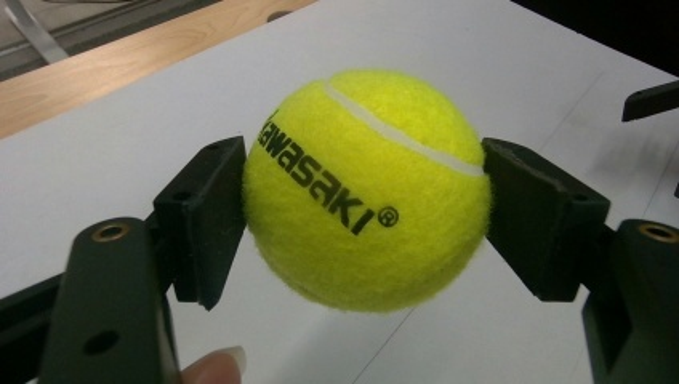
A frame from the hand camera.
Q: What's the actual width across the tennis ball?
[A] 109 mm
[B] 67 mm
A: B
